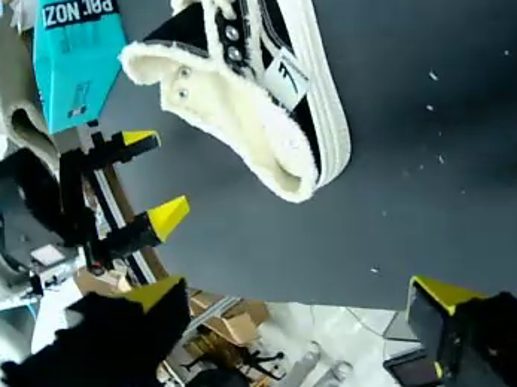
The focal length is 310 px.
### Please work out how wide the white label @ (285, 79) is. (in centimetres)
3.2 centimetres

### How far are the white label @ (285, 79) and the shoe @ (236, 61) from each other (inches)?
1.5 inches

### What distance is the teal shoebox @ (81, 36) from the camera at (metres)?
0.402 metres

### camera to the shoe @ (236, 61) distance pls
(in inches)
7.4 inches

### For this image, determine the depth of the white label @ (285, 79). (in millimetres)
212 millimetres

